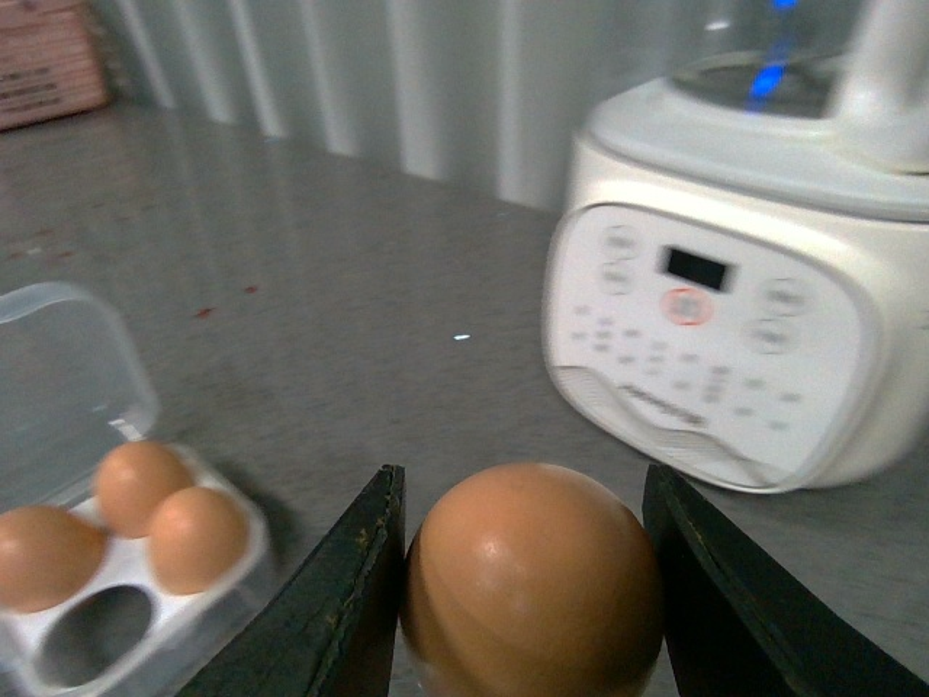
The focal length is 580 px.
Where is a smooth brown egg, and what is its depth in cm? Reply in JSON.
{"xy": [140, 472], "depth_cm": 26.7}
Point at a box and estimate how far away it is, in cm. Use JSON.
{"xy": [113, 620], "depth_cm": 25.2}
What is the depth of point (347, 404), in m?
0.387
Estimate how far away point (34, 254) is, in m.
0.588
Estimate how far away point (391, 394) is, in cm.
39.3
